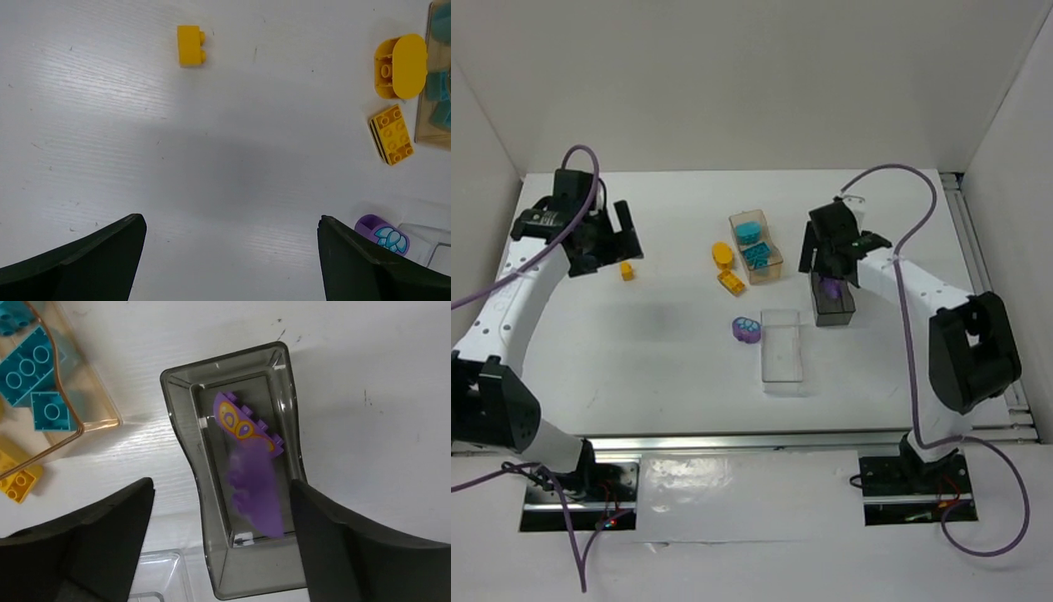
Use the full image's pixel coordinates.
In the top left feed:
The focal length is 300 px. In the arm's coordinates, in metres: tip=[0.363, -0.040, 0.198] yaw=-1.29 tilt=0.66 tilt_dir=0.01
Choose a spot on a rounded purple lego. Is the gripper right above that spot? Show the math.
Rounded purple lego: pixel (379, 233)
Going straight down, the gripper lands at: (197, 162)
Error right in the image ≈ 0.211 m
Error up in the image ≈ -0.087 m
Image right, in the arm's axes = (cos(yaw), sin(yaw)) = (cos(-1.29), sin(-1.29)) = (0.277, -0.961)
Image up, in the arm's axes = (-sin(yaw), cos(yaw)) = (0.961, 0.277)
Move = error right × image right + error up × image up = 0.211 × (0.277, -0.961) + (-0.087) × (0.961, 0.277) = (-0.025, -0.227) m
Goal = tip + move = (0.363, -0.040) + (-0.025, -0.227) = (0.338, -0.267) m
Distance to move = √((-0.025)² + (-0.227)²) = 0.228 m
Lined up (within 0.02 m)? 0.228 ≥ 0.02, so no
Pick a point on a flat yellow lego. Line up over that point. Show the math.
Flat yellow lego: pixel (391, 135)
Going straight down, the gripper lands at: (197, 162)
Error right in the image ≈ 0.214 m
Error up in the image ≈ 0.029 m
Image right, in the arm's axes = (cos(yaw), sin(yaw)) = (cos(-1.29), sin(-1.29)) = (0.277, -0.961)
Image up, in the arm's axes = (-sin(yaw), cos(yaw)) = (0.961, 0.277)
Move = error right × image right + error up × image up = 0.214 × (0.277, -0.961) + 0.029 × (0.961, 0.277) = (0.087, -0.198) m
Goal = tip + move = (0.363, -0.040) + (0.087, -0.198) = (0.450, -0.238) m
Distance to move = √(0.087² + (-0.198)²) = 0.216 m
Lined up to begin with (within 0.02 m)? 0.216 ≥ 0.02, so no
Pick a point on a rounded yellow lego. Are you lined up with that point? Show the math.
Rounded yellow lego: pixel (402, 66)
Going straight down, the gripper lands at: (197, 162)
Error right in the image ≈ 0.205 m
Error up in the image ≈ 0.099 m
Image right, in the arm's axes = (cos(yaw), sin(yaw)) = (cos(-1.29), sin(-1.29)) = (0.277, -0.961)
Image up, in the arm's axes = (-sin(yaw), cos(yaw)) = (0.961, 0.277)
Move = error right × image right + error up × image up = 0.205 × (0.277, -0.961) + 0.099 × (0.961, 0.277) = (0.152, -0.170) m
Goal = tip + move = (0.363, -0.040) + (0.152, -0.170) = (0.515, -0.210) m
Distance to move = √(0.152² + (-0.170)²) = 0.228 m
Lined up (within 0.02 m)? 0.228 ≥ 0.02, so no
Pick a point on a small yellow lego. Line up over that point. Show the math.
Small yellow lego: pixel (192, 45)
Going straight down, the gripper lands at: (197, 162)
Error right in the image ≈ -0.005 m
Error up in the image ≈ 0.110 m
Image right, in the arm's axes = (cos(yaw), sin(yaw)) = (cos(-1.29), sin(-1.29)) = (0.277, -0.961)
Image up, in the arm's axes = (-sin(yaw), cos(yaw)) = (0.961, 0.277)
Move = error right × image right + error up × image up = -0.005 × (0.277, -0.961) + 0.110 × (0.961, 0.277) = (0.104, 0.035) m
Goal = tip + move = (0.363, -0.040) + (0.104, 0.035) = (0.467, -0.005) m
Distance to move = √(0.104² + 0.035²) = 0.110 m
Lined up to begin with (within 0.02 m)? 0.110 ≥ 0.02, so no
